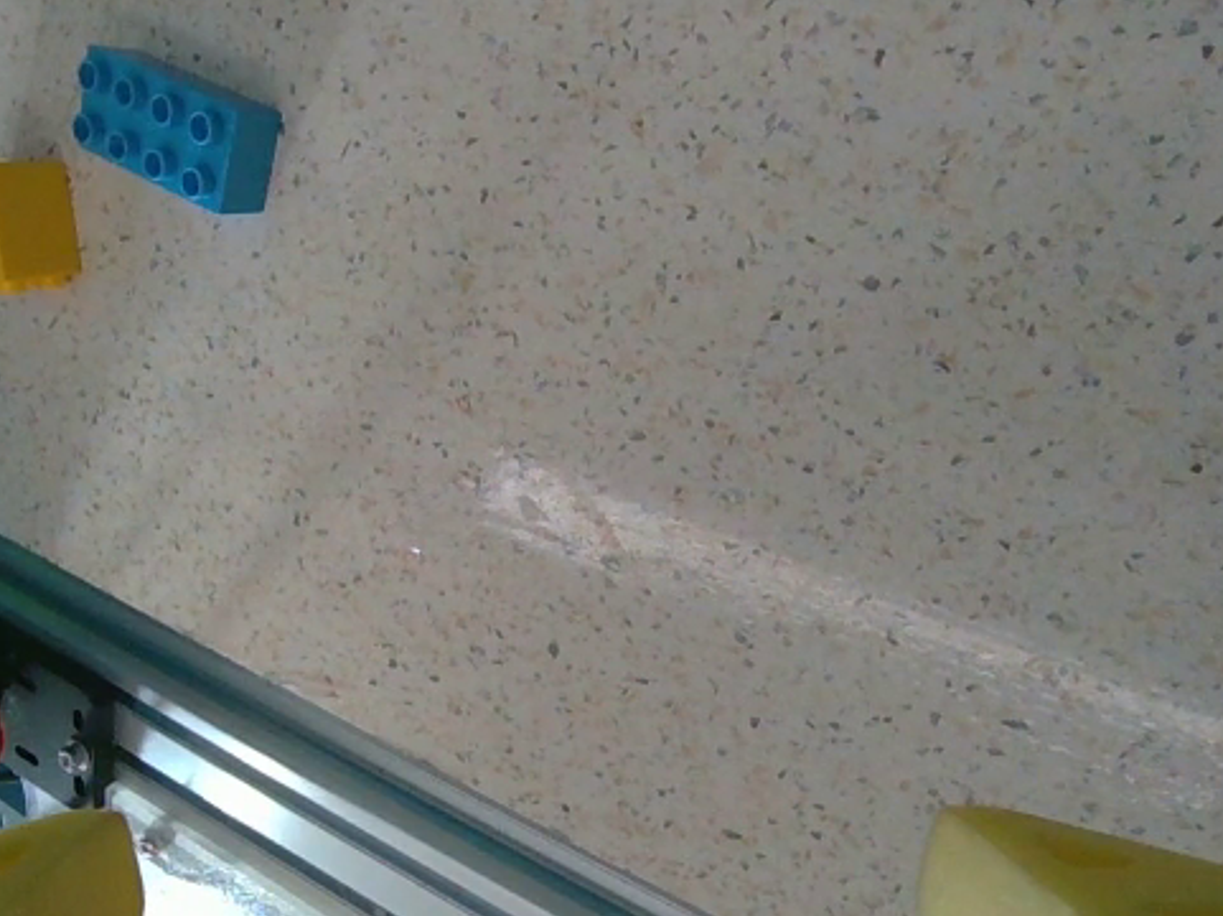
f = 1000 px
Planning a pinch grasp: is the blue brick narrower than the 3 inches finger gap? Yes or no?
Yes
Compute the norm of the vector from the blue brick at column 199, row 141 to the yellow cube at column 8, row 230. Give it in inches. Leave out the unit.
3.6
